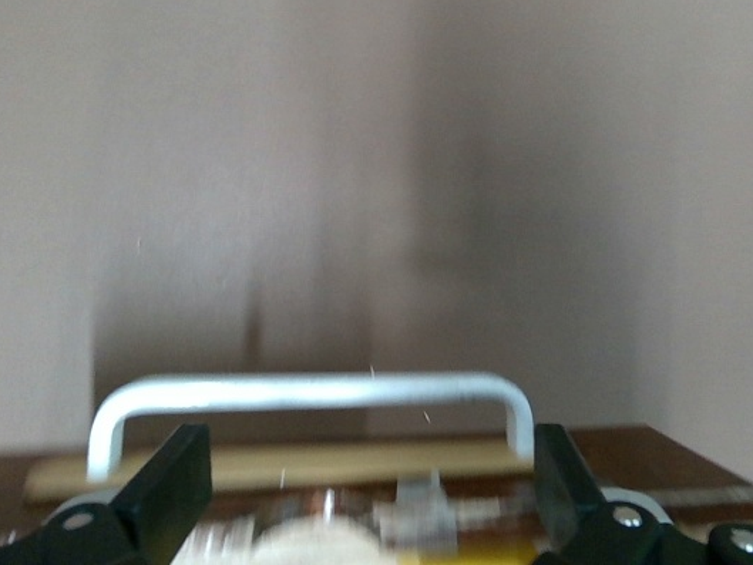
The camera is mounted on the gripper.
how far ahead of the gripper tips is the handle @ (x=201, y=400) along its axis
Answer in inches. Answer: 3.0 inches
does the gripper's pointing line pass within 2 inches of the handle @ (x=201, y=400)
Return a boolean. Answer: False
